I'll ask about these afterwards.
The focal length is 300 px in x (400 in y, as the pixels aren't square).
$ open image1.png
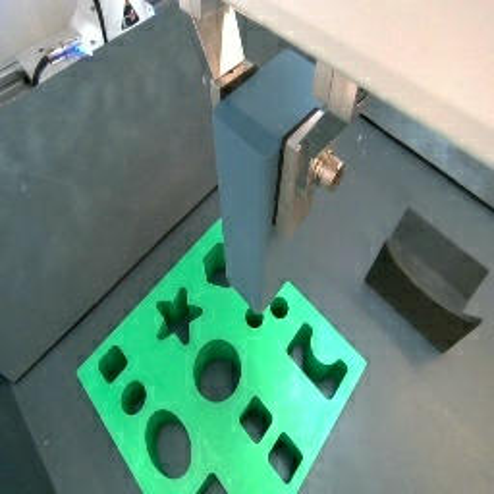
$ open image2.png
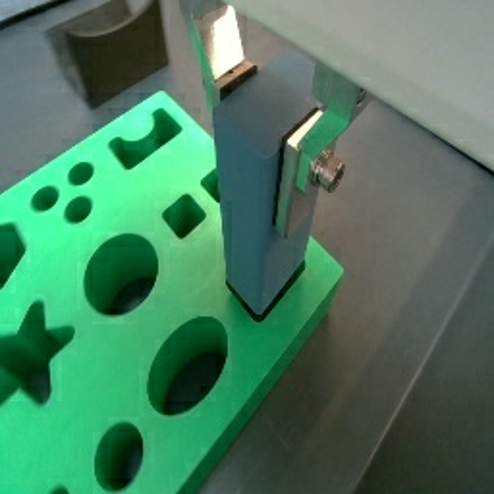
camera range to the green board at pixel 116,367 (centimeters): 18.4
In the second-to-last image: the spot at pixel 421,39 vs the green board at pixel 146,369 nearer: spot at pixel 421,39
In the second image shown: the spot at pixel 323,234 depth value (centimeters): 29.2
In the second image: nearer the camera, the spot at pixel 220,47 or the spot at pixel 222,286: spot at pixel 220,47
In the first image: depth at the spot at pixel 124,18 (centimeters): 52.8
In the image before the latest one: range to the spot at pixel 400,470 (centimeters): 33.2
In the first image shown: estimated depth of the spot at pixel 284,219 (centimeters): 13.1
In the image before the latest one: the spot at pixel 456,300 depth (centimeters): 40.3
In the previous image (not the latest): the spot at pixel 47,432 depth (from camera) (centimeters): 34.7
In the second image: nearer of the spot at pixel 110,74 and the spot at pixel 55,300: spot at pixel 55,300
